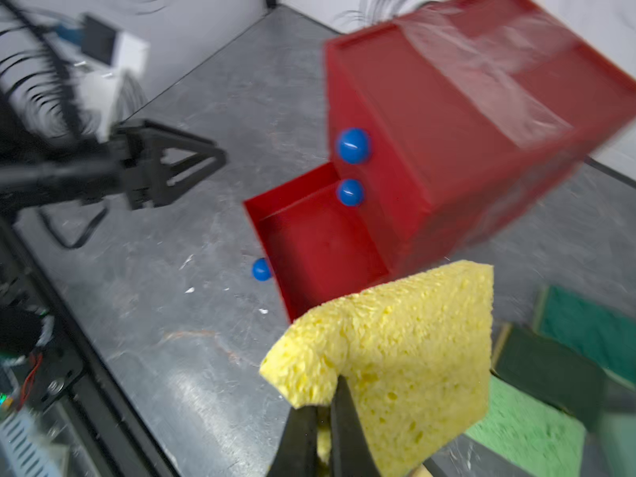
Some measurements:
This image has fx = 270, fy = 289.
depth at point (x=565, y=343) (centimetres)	32.6
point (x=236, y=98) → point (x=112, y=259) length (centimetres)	35.9
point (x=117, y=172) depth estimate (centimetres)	24.9
